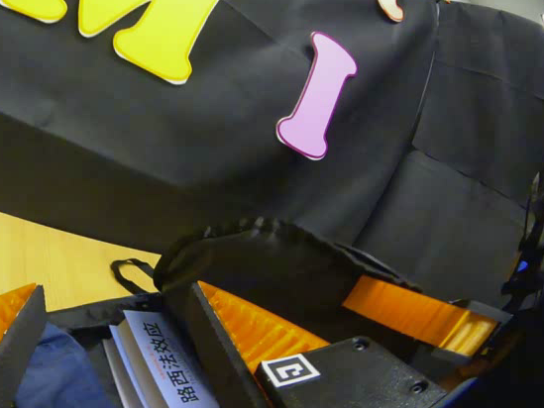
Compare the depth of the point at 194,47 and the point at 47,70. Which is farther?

The point at 194,47

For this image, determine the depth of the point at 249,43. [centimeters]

52.7 cm

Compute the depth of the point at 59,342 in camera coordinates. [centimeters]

23.4 cm

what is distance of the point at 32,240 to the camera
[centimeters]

38.7 cm

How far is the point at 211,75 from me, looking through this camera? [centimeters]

51.3 cm

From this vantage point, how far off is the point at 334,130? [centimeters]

67.8 cm

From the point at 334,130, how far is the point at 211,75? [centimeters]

30.6 cm

